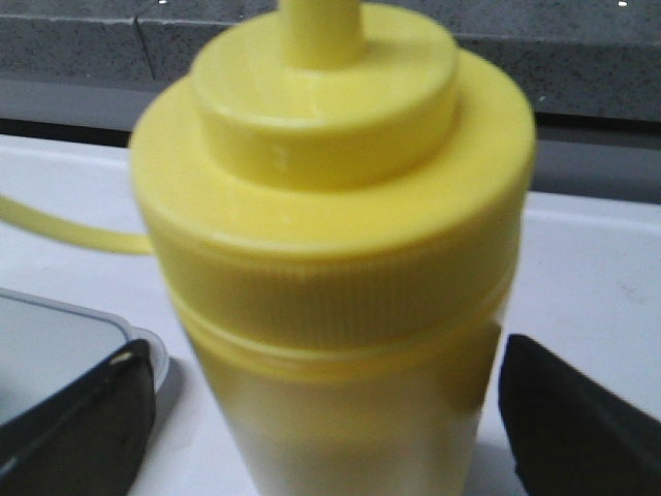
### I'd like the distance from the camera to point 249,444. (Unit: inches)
3.9 in

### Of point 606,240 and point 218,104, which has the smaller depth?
point 218,104

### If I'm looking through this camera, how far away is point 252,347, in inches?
2.7 in

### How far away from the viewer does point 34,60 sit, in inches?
13.5 in

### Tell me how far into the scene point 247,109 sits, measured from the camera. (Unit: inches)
2.4 in

